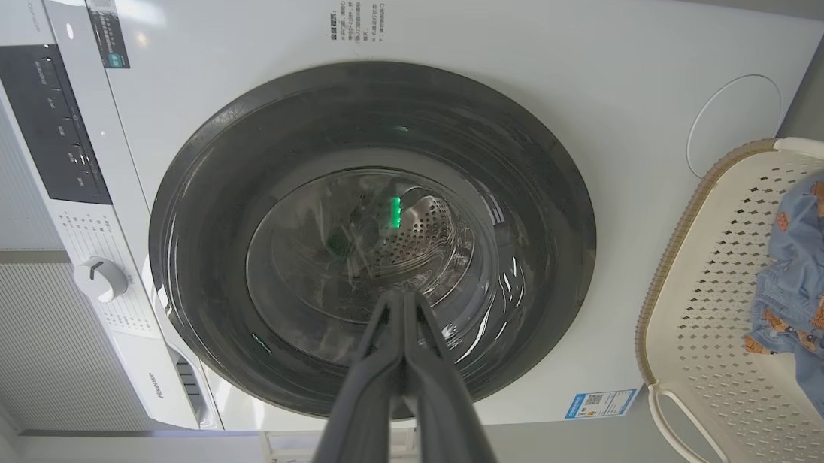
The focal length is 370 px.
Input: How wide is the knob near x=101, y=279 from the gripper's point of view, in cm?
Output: about 5.0 centimeters
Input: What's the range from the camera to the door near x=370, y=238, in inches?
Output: about 17.7 inches
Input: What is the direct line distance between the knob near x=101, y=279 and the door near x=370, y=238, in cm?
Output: about 29.8 centimeters
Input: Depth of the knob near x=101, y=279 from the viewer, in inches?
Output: about 15.6 inches
